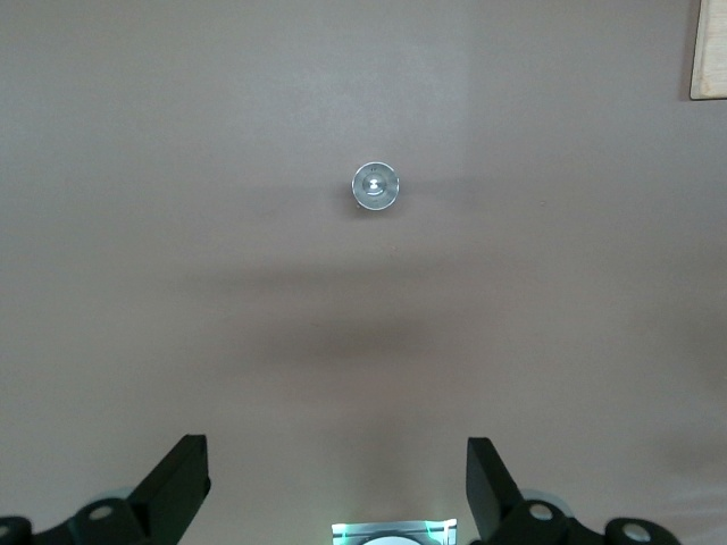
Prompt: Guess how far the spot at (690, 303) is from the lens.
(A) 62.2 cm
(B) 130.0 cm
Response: A

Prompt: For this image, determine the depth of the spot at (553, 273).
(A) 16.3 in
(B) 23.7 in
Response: B

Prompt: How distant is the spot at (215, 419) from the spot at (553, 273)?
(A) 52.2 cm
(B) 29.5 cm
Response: A

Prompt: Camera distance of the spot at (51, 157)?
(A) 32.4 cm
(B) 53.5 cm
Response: B

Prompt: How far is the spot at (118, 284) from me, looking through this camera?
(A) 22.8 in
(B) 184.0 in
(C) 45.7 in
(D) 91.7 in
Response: A

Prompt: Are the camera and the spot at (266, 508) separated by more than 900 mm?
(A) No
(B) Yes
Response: A

